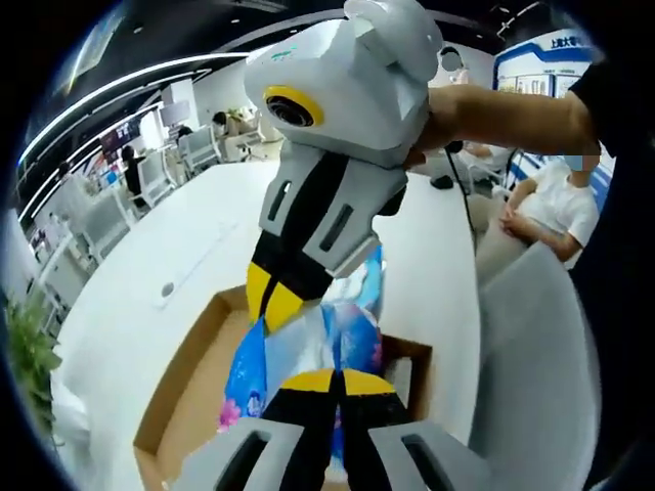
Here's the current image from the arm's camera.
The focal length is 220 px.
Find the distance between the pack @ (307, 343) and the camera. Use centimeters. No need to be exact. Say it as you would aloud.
twelve centimetres
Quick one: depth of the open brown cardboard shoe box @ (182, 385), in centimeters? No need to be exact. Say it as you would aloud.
twenty-two centimetres
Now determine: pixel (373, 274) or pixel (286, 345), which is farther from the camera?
pixel (373, 274)
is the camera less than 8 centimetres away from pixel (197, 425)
no
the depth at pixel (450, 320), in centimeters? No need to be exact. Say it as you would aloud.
thirty-one centimetres
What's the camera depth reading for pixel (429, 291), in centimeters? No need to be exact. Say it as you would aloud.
thirty-five centimetres
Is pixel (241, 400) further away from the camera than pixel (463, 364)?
no
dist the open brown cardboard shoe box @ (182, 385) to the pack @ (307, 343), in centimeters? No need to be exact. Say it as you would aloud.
twenty-six centimetres
